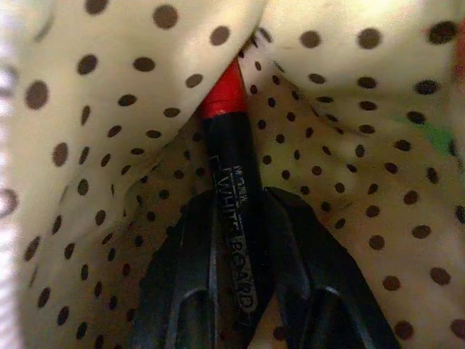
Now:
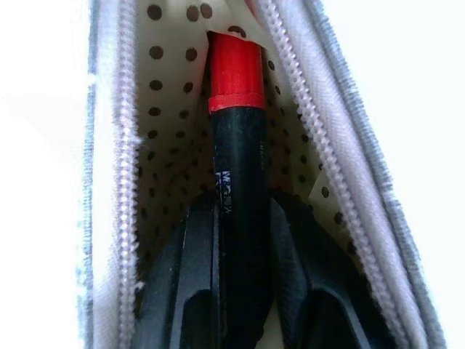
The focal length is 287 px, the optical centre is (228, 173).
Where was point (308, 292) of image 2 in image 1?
on the gripper
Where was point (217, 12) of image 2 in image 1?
out of view
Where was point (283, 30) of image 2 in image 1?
out of view
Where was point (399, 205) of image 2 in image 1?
out of view
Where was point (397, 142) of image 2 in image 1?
out of view
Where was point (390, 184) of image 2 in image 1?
out of view
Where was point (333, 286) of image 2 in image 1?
on the gripper
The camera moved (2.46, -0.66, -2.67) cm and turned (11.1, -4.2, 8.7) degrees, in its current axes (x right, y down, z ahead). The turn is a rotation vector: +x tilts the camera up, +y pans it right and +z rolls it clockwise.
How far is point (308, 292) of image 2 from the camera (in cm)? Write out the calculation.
In image 1: it moves with the camera, so can't triangulate
Estimated depth ≈ 5.8 cm
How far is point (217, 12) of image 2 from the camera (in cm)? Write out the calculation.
In image 1: out of view, so can't triangulate
Estimated depth ≈ 7.3 cm
